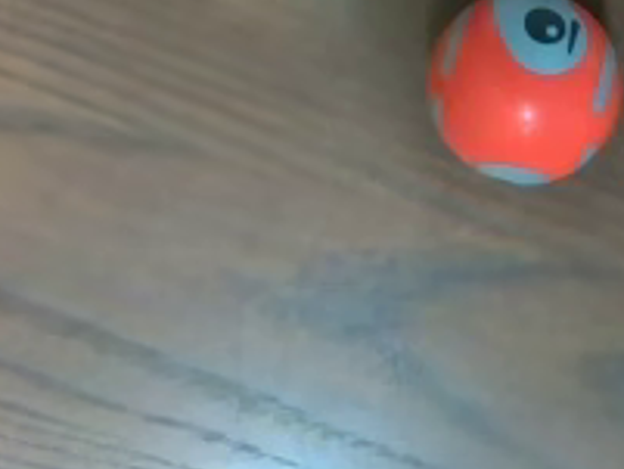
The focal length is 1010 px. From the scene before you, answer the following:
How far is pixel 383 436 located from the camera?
1.098 feet

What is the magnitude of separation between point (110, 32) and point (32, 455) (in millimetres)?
138

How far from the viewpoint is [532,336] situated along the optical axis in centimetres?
32.9

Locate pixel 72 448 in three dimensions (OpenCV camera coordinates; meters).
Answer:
(-0.073, 0.068, 0.348)

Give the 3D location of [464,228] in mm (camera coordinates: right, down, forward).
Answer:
(51, -2, 332)

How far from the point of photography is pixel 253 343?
1.118 ft

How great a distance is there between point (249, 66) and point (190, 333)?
8.9 centimetres

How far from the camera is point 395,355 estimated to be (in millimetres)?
334

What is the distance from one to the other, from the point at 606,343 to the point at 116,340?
159 mm

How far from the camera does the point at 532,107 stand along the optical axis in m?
0.27

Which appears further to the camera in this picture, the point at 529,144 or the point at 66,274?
the point at 66,274

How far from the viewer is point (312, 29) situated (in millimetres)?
339

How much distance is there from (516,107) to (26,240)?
0.552 feet

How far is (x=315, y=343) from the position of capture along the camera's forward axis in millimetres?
338

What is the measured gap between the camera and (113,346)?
347mm

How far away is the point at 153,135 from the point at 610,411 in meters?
0.17

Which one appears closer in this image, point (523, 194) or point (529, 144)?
point (529, 144)

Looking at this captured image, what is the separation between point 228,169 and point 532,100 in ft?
0.37

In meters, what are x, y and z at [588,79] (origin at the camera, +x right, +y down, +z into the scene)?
(0.077, -0.044, 0.273)

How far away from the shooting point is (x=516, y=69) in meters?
0.27
